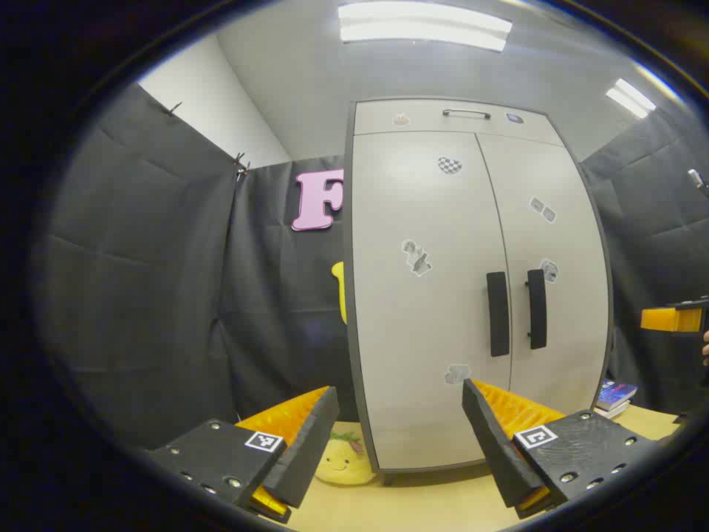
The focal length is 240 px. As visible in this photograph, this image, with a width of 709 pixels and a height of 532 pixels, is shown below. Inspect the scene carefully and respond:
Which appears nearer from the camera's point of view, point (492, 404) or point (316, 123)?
point (492, 404)

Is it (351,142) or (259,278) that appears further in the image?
(259,278)

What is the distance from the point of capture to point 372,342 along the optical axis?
36.7cm

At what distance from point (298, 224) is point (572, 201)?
37.70 inches

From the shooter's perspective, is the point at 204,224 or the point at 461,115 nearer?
the point at 461,115

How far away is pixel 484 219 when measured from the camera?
0.364 metres

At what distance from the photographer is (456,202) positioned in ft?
1.235

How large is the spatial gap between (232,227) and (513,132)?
1.094 m

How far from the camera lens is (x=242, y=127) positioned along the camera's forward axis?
1.394 m

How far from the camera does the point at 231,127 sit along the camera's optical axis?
1260 millimetres

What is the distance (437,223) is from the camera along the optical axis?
0.376 m

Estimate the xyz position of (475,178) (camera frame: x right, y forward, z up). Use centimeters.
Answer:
(22.5, 37.8, 19.4)

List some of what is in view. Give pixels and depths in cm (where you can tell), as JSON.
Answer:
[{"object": "closed cabinet", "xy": [442, 295], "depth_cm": 36.0}, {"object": "plush toy", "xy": [346, 459]}]

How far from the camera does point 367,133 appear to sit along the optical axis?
442 mm

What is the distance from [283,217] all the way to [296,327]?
1.693 ft

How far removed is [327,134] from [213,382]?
232.4 cm

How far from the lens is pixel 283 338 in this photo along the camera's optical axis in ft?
2.824

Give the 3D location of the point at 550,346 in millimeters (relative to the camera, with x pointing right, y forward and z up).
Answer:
(366, 309, -179)
